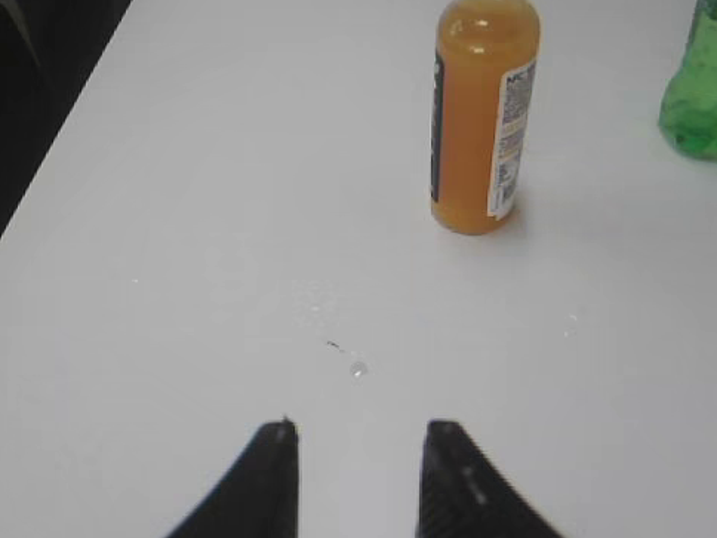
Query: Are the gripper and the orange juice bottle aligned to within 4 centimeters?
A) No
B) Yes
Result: A)
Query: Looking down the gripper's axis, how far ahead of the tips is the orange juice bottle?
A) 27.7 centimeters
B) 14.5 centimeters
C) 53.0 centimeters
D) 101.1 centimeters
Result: A)
